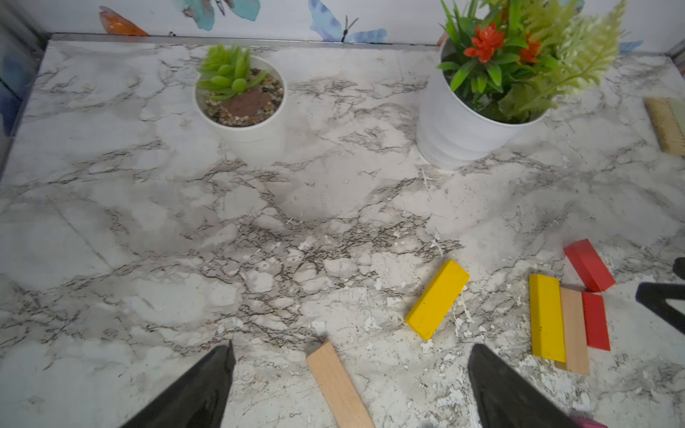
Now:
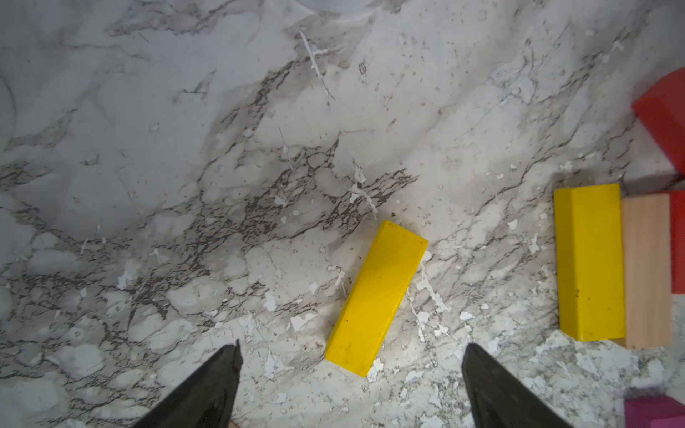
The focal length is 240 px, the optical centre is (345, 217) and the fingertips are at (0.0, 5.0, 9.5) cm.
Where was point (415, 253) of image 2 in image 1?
[463, 279]
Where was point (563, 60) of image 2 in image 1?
[533, 219]
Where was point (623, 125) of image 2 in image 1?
[560, 256]
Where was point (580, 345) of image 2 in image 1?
[543, 369]
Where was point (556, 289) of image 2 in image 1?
[530, 329]
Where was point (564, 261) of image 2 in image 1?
[534, 312]
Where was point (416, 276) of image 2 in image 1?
[458, 297]
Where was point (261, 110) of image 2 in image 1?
[397, 192]
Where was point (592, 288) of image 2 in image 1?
[547, 328]
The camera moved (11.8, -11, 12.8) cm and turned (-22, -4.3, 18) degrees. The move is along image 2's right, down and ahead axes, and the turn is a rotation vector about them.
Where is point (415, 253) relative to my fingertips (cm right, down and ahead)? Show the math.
In image 1: (463, 279)
Lens distortion: small
Without the rotation = (463, 279) rotated by (22, 4.3, -18) degrees = (486, 143)
Disparity in y = 143 - 253 = -110 px
Pixels from centre = 143 - 217 = -74 px
Depth = (focal length * move down - pixels from centre * move ahead) / disparity = (240 * (-11) - (-74) * 12.8) / (-110) = (-2640 - (-947.2)) / (-110) = -1692.8 / (-110) = 15.4 cm
Right of the camera ~ 4.5 cm
Down from the camera ~ 2.1 cm
From the fingertips = (right, down, depth) - fingertips = (4.5, 2.1, 15.4) - (0.0, 5.0, 9.5) = (4.5, -2.9, 5.9) cm
Would closing now pinch that exact spot? no
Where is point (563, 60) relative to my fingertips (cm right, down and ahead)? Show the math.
In image 1: (533, 219)
Lens distortion: small, but non-square pixels can throw off triangulation
Estimated depth ~ 15.8 cm
Right of the camera ~ 14.4 cm
Down from the camera ~ -9.8 cm
From the fingertips = (right, down, depth) - fingertips = (14.4, -9.8, 15.8) - (0.0, 5.0, 9.5) = (14.4, -14.8, 6.3) cm
Would closing now pinch that exact spot? no
